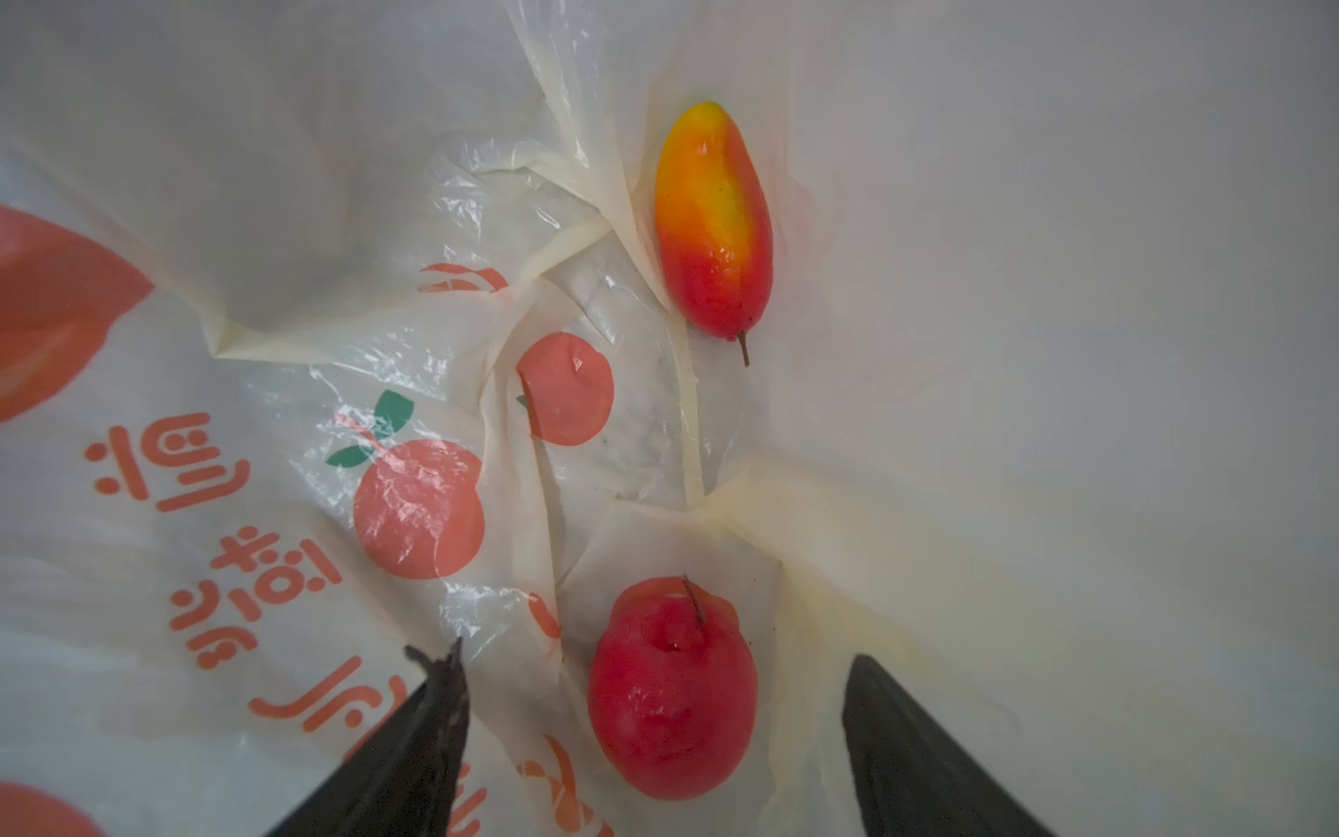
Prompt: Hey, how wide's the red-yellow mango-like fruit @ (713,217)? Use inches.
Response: 1.9 in.

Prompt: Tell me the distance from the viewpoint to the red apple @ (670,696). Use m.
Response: 0.164 m.

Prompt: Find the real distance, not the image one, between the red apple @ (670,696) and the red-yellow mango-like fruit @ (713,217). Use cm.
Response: 16.7 cm.

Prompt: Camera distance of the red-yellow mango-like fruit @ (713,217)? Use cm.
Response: 18.6 cm.

